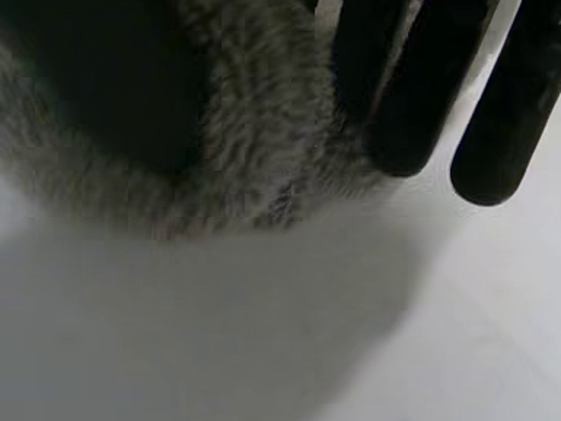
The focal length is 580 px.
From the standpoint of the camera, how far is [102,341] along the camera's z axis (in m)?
0.113

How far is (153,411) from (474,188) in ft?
0.256

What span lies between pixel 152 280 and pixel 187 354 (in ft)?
0.059

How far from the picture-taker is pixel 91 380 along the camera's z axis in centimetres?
10.8

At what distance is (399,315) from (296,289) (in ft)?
0.099

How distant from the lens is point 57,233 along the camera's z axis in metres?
0.122

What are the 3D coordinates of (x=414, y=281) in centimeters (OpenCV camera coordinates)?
(3.8, 2.0, 16.0)

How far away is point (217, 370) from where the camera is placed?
0.388ft

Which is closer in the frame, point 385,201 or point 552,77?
point 552,77

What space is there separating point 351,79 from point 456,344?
75 millimetres

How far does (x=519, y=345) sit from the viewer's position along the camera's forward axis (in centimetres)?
16.3

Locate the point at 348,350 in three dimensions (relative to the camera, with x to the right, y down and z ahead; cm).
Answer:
(1.6, 3.3, 13.5)

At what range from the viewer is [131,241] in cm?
12.9

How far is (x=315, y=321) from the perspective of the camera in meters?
0.136

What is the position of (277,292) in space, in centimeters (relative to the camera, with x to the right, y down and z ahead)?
(-0.1, 1.9, 13.6)

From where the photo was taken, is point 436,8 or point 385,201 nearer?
point 436,8

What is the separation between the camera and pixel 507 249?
193mm

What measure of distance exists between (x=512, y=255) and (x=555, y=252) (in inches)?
1.08

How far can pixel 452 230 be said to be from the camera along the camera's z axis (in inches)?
7.27

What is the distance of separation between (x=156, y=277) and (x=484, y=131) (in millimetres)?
76
